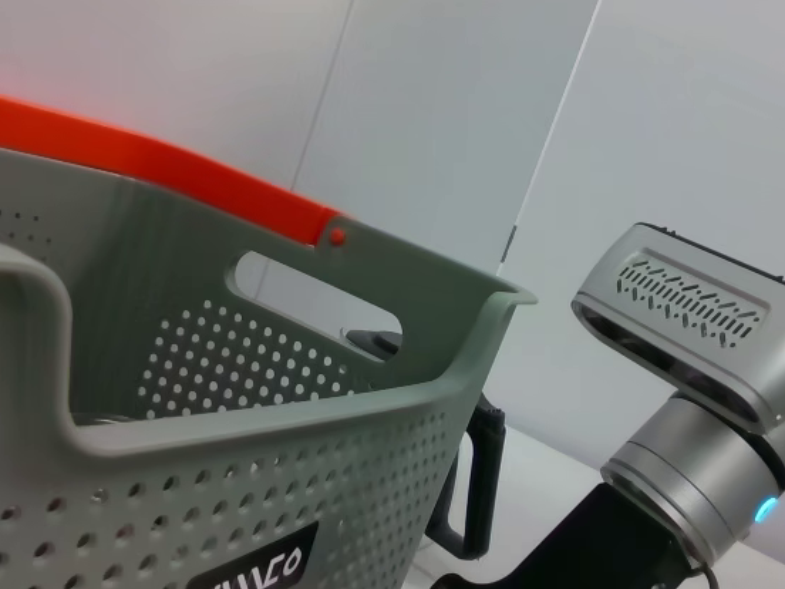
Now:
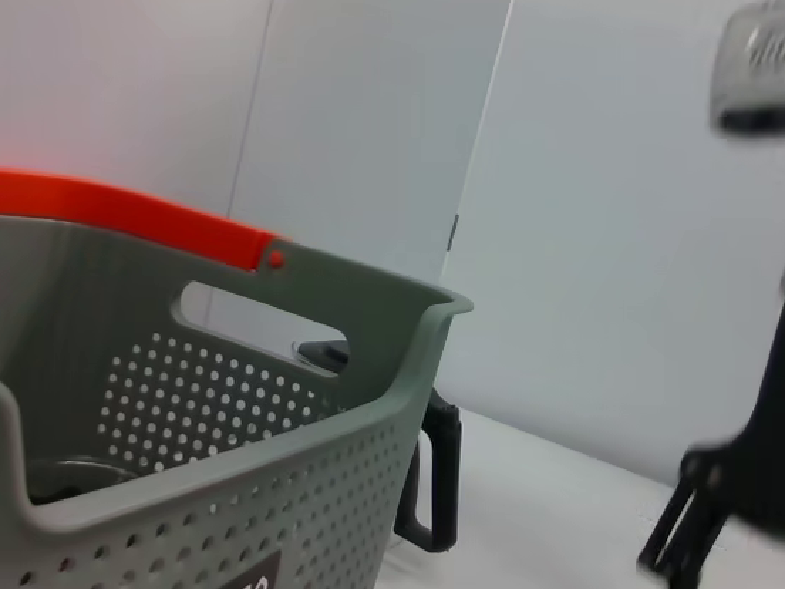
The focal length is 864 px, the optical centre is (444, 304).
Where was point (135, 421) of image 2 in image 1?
[177, 388]
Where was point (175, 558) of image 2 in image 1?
[212, 510]
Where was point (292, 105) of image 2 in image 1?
[365, 91]
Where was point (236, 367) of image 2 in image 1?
[284, 343]
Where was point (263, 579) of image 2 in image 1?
[297, 551]
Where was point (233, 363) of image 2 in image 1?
[282, 338]
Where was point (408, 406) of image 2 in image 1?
[463, 392]
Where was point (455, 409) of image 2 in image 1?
[501, 413]
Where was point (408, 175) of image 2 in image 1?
[472, 178]
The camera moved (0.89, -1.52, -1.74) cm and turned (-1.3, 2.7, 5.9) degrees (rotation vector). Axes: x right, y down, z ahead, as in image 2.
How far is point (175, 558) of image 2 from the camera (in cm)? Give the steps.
Same point in image 1: (212, 510)
Lens distortion: small
Without the rotation = (212, 510) rotated by (1.3, -2.7, -5.9) degrees = (191, 517)
Disparity in y = 517 − 558 = -41 px
Pixels from centre = 517 − 304 = 213 px
Depth = (focal length × move down − pixels from centre × move ahead) / disparity = (864 × (-1.52) − 213 × (-1.74)) / (-41) = (-1313.28 − (-370.62)) / (-41) = -942.66 / (-41) = 23.0 cm
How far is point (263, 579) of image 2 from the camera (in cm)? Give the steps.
Same point in image 1: (297, 551)
Lens distortion: small
Without the rotation = (297, 551) rotated by (1.3, -2.7, -5.9) degrees = (281, 548)
Disparity in y = 548 − 579 = -31 px
Pixels from centre = 548 − 304 = 244 px
Depth = (focal length × move down − pixels from centre × move ahead) / disparity = (864 × (-1.52) − 244 × (-1.74)) / (-31) = (-1313.28 − (-424.56)) / (-31) = -888.72 / (-31) = 28.7 cm
